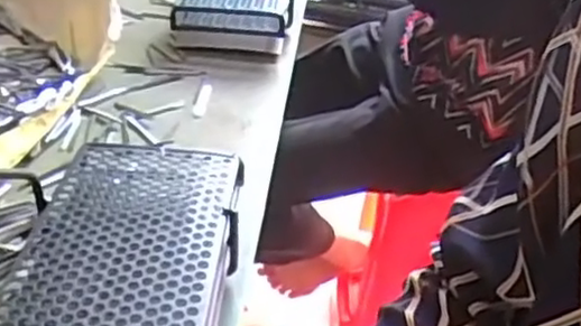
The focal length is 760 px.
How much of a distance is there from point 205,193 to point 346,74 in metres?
0.665

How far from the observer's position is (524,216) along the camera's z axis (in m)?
0.316

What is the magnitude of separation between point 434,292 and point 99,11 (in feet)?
2.417

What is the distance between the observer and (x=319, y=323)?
1.434 m

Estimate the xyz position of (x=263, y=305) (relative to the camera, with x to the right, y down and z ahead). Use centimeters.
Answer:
(-5.2, 25.9, 142.3)

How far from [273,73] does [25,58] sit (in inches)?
12.74

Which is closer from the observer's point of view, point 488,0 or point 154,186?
point 154,186

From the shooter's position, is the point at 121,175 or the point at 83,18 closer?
the point at 121,175

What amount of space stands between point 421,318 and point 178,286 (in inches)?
8.07

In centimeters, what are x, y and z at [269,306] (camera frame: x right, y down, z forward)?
(-4.0, 26.1, 142.3)

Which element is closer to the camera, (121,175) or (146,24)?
(121,175)

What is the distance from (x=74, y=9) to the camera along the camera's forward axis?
993mm

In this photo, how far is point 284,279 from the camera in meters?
1.423

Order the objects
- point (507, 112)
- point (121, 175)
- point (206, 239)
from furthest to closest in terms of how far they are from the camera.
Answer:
point (507, 112) > point (121, 175) > point (206, 239)

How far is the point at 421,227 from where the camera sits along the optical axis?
1.108 metres

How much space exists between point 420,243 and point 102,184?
2.038ft

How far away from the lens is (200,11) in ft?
3.291

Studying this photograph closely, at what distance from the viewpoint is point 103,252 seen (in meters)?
0.549

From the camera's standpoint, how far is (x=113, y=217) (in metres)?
0.585

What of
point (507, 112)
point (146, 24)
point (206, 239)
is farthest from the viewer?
point (146, 24)

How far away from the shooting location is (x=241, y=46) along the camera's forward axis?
102.6cm

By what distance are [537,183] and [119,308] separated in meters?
0.301

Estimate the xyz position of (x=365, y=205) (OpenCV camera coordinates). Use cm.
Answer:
(12.4, 7.0, 130.2)
